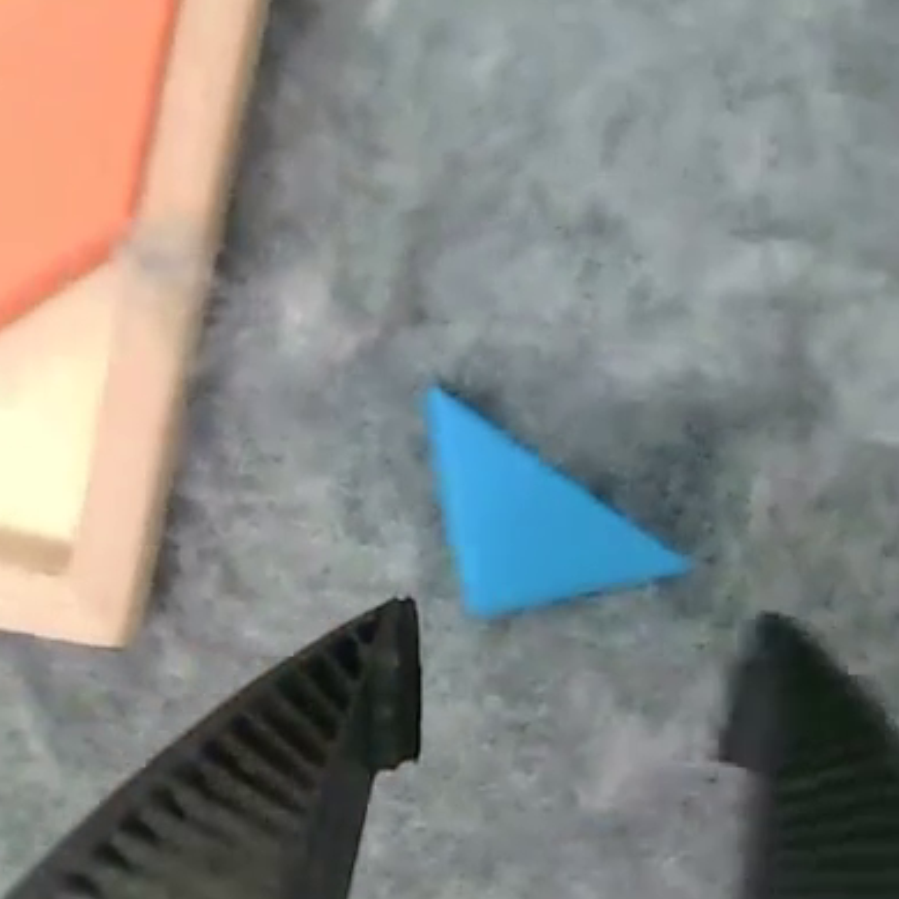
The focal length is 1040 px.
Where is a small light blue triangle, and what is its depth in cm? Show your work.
Pixel: (525, 523)
Opposite edges: (467, 608), (563, 472)
Size in the image = √((563 - 467)² + (608 - 472)²) = 166 px
Physical size ≈ 2.4 cm
Depth = focal length × physical size / size in the image = 1040 × 2.4 / 166 = 15.0 cm
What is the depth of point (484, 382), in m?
0.159
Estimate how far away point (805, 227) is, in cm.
15.8
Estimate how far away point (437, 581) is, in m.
0.162
